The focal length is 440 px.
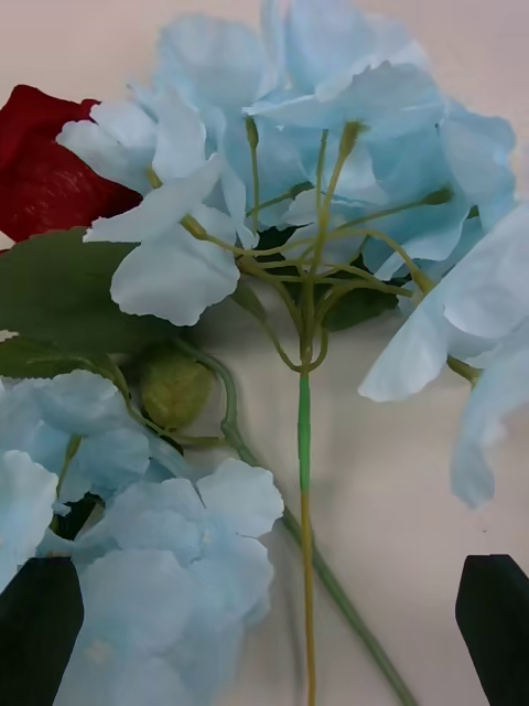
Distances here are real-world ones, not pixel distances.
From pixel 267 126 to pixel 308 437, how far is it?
11.1 centimetres

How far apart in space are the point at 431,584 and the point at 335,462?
0.066m

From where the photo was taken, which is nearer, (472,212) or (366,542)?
(472,212)

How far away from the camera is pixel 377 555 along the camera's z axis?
0.191 m

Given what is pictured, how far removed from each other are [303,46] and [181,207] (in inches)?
2.02

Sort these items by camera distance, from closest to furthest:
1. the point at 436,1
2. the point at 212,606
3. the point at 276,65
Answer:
the point at 276,65, the point at 212,606, the point at 436,1

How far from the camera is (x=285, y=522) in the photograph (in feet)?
0.647

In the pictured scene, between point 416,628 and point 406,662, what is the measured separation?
0.056 ft

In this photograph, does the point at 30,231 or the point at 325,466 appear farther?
the point at 325,466

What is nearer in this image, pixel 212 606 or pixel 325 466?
pixel 212 606

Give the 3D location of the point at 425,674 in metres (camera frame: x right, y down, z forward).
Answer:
(0.074, 0.142, 0.190)

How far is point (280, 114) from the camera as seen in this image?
0.110m

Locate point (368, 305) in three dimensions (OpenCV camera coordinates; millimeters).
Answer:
(44, -20, 175)

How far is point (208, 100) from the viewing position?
0.378ft

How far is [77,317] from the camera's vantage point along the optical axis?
0.159 meters

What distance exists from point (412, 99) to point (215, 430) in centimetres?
14.8

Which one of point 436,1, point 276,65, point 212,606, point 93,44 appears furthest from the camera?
point 93,44

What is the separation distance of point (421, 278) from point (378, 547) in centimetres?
12.6

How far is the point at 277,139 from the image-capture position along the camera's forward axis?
4.78 inches

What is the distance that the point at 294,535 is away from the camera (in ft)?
0.643

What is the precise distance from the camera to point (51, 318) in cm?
15.5

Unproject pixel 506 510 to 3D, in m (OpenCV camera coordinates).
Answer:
(0.103, 0.065, 0.179)

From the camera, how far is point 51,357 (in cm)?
18.2
